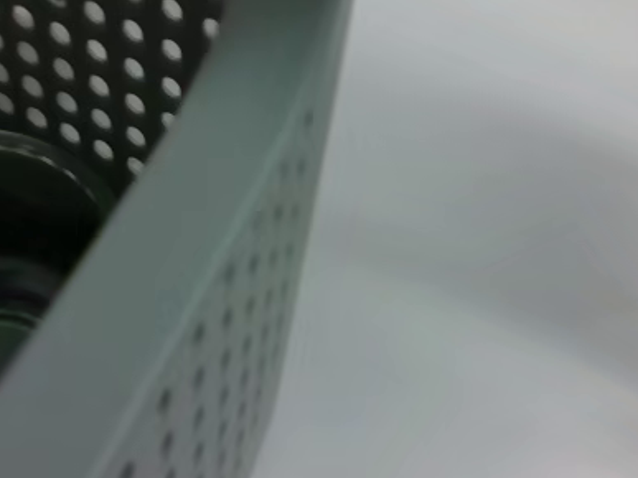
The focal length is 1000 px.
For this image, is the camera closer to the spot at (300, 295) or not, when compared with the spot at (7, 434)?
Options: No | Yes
No
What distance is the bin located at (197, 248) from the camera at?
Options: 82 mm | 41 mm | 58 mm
82 mm
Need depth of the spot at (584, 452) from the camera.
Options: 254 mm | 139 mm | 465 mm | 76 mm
254 mm
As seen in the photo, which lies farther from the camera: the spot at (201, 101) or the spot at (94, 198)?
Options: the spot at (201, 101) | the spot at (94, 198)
the spot at (94, 198)
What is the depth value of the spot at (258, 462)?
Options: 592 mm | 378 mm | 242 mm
242 mm
